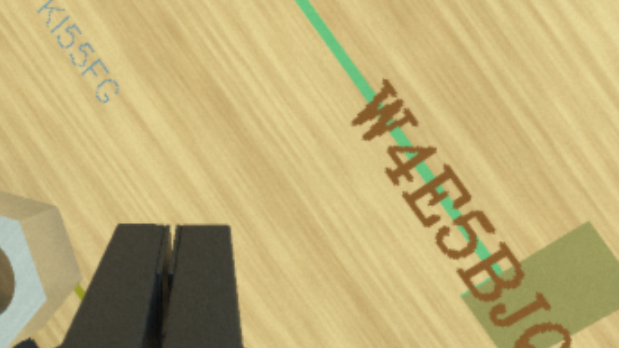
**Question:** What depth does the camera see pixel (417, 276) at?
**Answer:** It's roughly 21.1 centimetres from the lens.

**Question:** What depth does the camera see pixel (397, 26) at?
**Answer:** It's roughly 20.3 centimetres from the lens.

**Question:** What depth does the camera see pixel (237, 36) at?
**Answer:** It's roughly 21.2 centimetres from the lens.

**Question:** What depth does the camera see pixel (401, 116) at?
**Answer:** It's roughly 20.6 centimetres from the lens.

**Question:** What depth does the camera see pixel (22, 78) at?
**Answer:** It's roughly 22.8 centimetres from the lens.

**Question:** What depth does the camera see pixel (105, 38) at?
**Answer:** It's roughly 22.1 centimetres from the lens.

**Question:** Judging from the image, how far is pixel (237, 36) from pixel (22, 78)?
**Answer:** Straight line: 6.5 centimetres.

